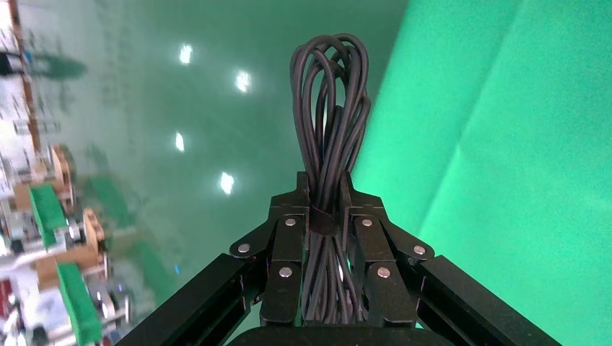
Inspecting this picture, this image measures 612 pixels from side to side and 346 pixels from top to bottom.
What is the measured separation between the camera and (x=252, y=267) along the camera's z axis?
0.106 m

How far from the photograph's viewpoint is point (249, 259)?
104 millimetres

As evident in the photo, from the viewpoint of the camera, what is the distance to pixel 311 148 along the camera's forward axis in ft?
0.517

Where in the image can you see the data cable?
(329,122)

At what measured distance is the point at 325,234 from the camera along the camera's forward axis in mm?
158
